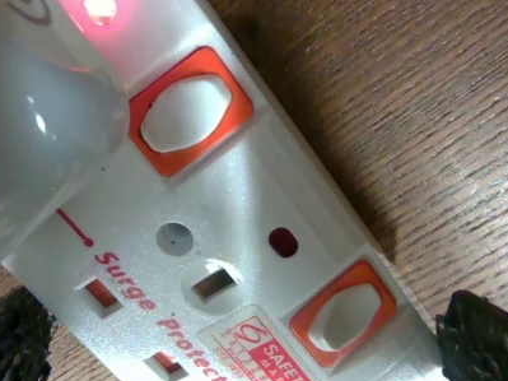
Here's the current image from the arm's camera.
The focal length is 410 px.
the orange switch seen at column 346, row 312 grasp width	2 cm.
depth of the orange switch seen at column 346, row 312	9 cm.
